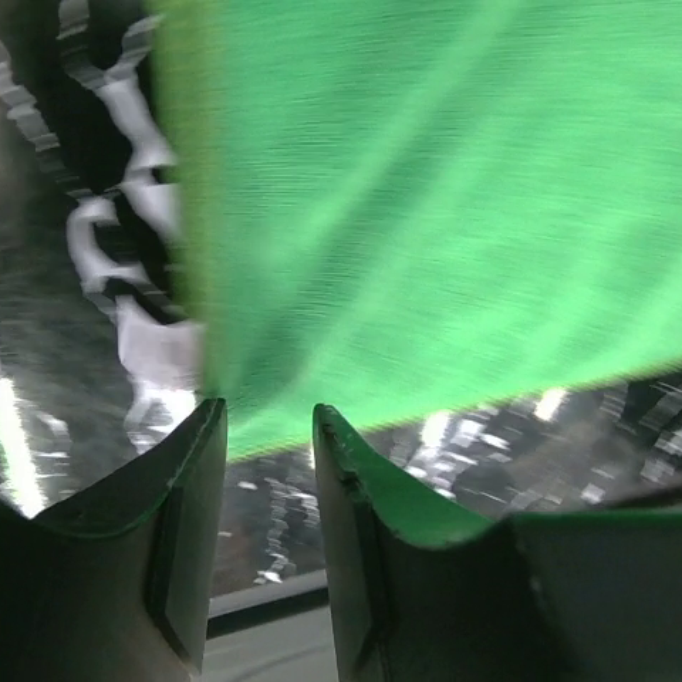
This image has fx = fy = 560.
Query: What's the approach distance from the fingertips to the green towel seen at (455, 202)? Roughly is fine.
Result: 0.04 m
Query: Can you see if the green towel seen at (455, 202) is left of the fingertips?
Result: No
